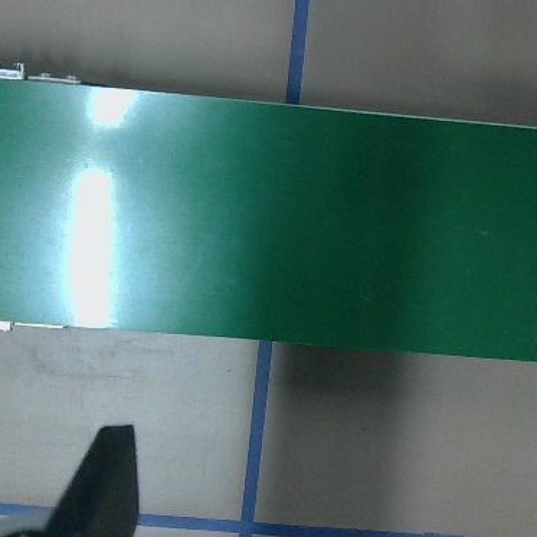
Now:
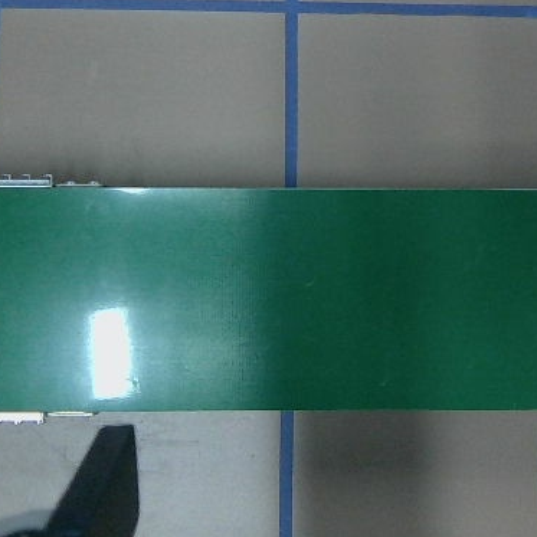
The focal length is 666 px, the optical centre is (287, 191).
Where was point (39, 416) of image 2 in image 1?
[7, 325]
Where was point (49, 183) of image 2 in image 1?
[20, 75]
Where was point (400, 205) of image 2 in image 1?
[413, 135]
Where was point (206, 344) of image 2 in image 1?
[187, 267]
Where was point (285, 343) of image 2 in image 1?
[272, 273]
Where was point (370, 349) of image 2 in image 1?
[361, 286]
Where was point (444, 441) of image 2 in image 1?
[423, 372]
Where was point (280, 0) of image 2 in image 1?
out of view
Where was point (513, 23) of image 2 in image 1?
out of view
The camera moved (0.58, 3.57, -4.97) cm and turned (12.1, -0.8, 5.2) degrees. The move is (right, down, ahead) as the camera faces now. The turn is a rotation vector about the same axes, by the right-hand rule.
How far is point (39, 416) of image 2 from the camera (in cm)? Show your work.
Match in image 1: (7, 325)
Lens distortion: small
With the camera's turn undone = (7, 325) rotated by (-12.1, 0.8, -5.2) degrees = (19, 506)
Disparity in y = 506 − 416 = 90 px
Pixels from centre = 506 − 191 = 315 px
Depth = (focal length × move down − pixels from centre × move ahead) ÷ disparity = (666 × 3.57 − 315 × (-4.97)) ÷ 90 = (2377.62 − (-1565.55)) ÷ 90 = 3943.17 ÷ 90 = 43.8 cm
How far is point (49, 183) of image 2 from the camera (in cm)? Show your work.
Match in image 1: (20, 75)
Lens distortion: small
With the camera's turn undone = (20, 75) rotated by (-12.1, 0.8, -5.2) degrees = (31, 241)
Disparity in y = 241 − 183 = 58 px
Pixels from centre = 241 − 191 = 50 px
Depth = (focal length × move down − pixels from centre × move ahead) ÷ disparity = (666 × 3.57 − 50 × (-4.97)) ÷ 58 = (2377.62 − (-248.5)) ÷ 58 = 2626.12 ÷ 58 = 45.3 cm
